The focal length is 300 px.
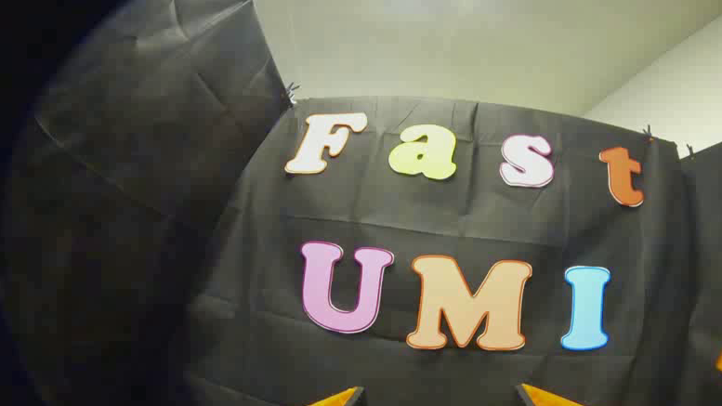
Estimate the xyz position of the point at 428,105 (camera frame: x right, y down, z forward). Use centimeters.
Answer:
(24.2, -44.6, 109.0)

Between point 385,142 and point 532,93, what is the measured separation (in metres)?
1.842

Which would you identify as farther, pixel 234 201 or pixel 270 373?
pixel 234 201

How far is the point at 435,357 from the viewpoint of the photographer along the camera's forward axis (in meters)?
0.653

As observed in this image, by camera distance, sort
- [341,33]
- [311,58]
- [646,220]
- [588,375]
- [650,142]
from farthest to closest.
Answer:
1. [311,58]
2. [341,33]
3. [650,142]
4. [646,220]
5. [588,375]

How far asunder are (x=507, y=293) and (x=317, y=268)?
0.552 metres

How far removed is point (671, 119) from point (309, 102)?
2.066 metres

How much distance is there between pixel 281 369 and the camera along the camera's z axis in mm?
739

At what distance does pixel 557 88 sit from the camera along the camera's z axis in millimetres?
1881

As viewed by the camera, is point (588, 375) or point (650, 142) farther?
point (650, 142)

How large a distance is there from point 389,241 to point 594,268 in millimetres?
609

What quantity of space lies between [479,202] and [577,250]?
33.8 cm

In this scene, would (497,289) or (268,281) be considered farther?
(268,281)

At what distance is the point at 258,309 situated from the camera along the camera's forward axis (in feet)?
2.775

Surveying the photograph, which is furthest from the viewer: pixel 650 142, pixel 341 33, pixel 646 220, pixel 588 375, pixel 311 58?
pixel 311 58

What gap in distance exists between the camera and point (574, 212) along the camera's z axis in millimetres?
700

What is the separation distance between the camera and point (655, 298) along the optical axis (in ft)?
1.547

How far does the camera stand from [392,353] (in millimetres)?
690

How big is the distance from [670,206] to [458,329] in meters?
0.831

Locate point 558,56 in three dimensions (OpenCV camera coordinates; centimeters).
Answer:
(132.2, -135.4, 158.4)

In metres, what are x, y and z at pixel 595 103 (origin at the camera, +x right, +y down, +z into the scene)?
(1.905, -1.119, 1.836)

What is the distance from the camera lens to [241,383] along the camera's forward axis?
0.722 m

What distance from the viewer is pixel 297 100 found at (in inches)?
51.70
